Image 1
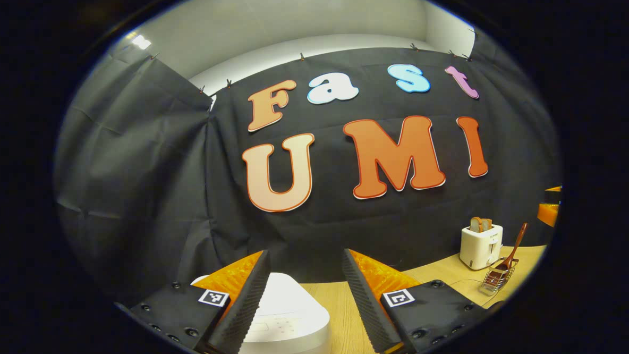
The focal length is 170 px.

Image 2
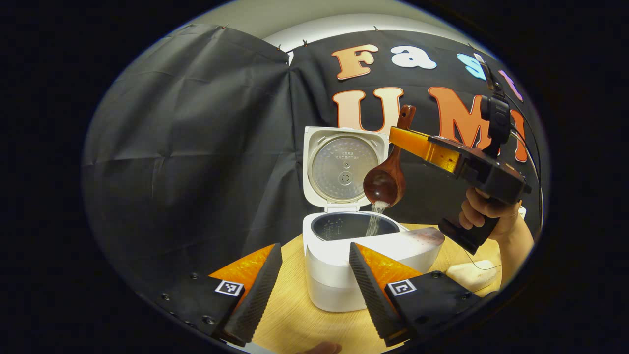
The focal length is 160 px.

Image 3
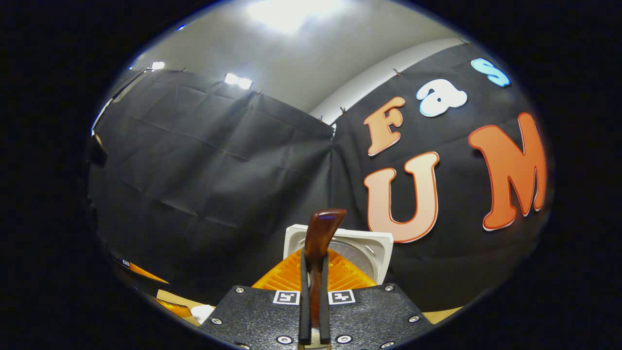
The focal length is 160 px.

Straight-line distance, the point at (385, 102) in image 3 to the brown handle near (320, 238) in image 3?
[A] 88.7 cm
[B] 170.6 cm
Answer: A
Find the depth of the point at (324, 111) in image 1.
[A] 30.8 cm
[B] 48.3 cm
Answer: B
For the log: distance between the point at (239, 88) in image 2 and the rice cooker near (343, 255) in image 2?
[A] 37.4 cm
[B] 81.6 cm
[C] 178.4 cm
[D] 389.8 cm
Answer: B
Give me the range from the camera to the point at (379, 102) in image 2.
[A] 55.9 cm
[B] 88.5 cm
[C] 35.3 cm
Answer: A
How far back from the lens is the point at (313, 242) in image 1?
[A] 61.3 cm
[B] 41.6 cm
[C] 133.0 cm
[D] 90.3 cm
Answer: B
